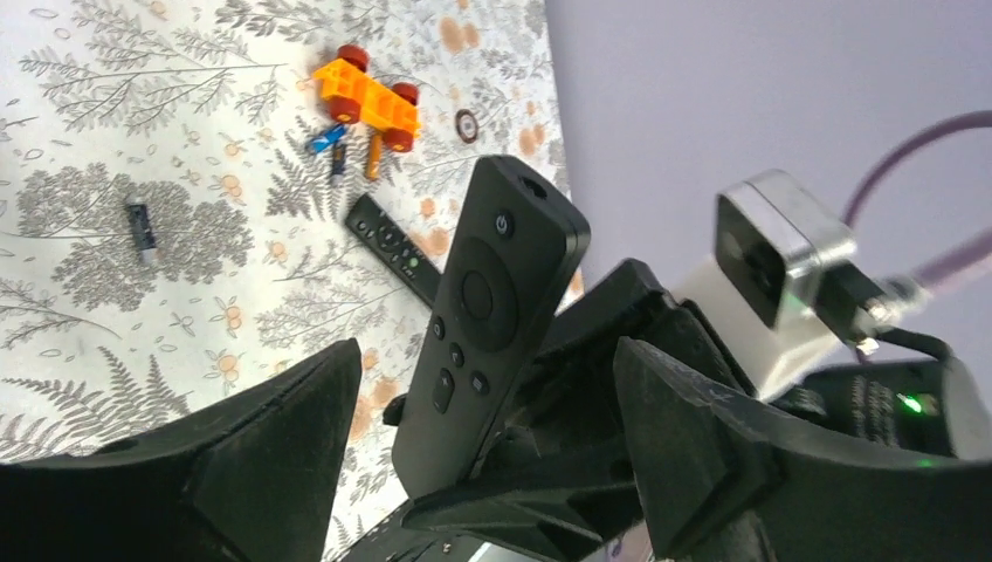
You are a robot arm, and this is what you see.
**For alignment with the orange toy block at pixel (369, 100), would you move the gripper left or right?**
left

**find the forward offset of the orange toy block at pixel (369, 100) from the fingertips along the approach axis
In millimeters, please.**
around 335 mm

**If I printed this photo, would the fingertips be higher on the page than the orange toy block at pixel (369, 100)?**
no

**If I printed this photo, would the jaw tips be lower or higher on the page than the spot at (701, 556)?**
higher

